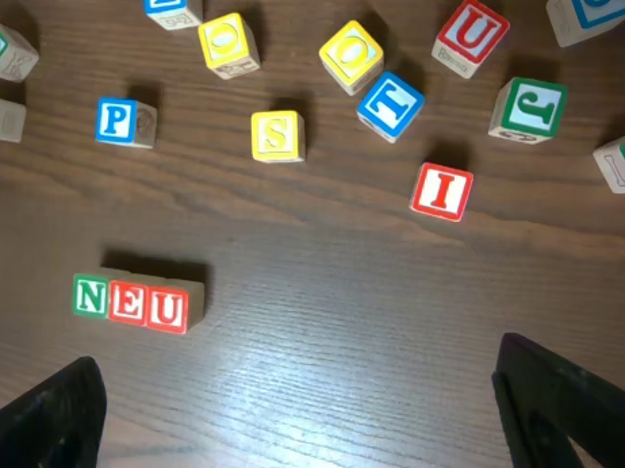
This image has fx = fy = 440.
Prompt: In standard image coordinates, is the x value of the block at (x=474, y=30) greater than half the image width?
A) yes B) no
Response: A

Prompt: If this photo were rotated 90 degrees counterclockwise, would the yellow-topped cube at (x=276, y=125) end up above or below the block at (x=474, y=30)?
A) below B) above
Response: A

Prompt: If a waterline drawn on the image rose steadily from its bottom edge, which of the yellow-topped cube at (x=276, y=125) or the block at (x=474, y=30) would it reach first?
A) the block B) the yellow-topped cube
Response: B

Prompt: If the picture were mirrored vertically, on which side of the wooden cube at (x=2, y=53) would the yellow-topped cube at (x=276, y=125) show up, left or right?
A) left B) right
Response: B

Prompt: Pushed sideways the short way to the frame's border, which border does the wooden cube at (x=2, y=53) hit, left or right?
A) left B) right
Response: A

